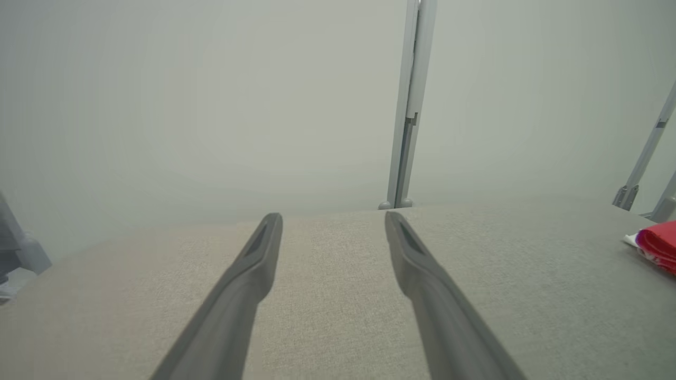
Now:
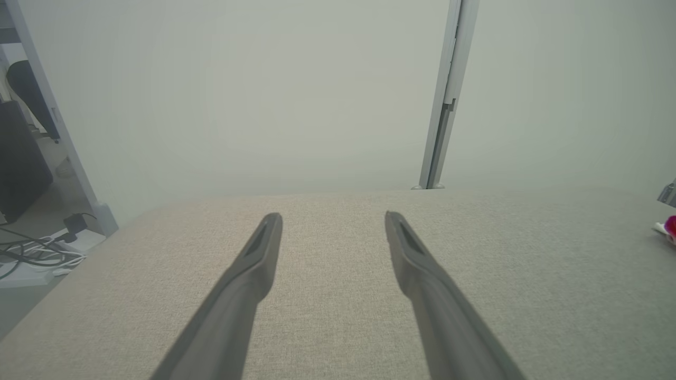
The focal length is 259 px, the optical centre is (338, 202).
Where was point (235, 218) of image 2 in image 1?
[170, 260]
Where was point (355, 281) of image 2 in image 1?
[308, 339]
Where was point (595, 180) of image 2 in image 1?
[556, 187]
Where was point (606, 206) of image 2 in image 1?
[573, 218]
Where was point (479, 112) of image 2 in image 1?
[442, 126]
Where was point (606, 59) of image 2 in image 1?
[559, 71]
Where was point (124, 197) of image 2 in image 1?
[57, 232]
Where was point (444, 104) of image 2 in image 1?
[407, 118]
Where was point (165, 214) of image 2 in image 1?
[88, 258]
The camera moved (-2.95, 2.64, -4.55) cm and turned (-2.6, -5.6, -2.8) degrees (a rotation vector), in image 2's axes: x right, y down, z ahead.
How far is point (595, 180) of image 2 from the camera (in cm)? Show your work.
Match in image 1: (556, 187)
Lens distortion: too large to triangulate
Depth ≈ 86.8 cm
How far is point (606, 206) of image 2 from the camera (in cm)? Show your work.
Match in image 1: (573, 218)
Lens distortion: too large to triangulate
Depth ≈ 47.5 cm
